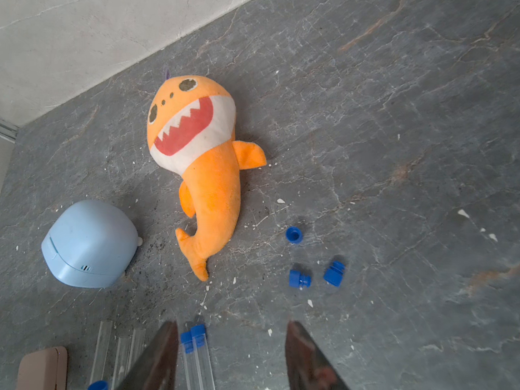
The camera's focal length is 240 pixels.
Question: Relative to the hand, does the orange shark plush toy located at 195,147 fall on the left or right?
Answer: For alignment with the orange shark plush toy located at 195,147, the direction of travel is left.

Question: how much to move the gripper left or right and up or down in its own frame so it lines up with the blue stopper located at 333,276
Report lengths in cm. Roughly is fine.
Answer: To center the blue stopper located at 333,276 on the tool axis, the gripper moves 9 centimetres to the right and 8 centimetres down.

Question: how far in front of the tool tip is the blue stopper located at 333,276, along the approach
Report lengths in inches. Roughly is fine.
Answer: Along where the gripper points, the separation between its tips and the blue stopper located at 333,276 is 4 inches.

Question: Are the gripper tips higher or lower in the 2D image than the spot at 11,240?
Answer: In the 2D image, the gripper tips appear lower than the spot at 11,240.

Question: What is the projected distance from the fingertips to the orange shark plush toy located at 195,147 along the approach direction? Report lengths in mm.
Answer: The approach-axis offset between the TCP and the orange shark plush toy located at 195,147 is 190 millimetres.

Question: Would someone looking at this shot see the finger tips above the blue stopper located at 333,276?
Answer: No.

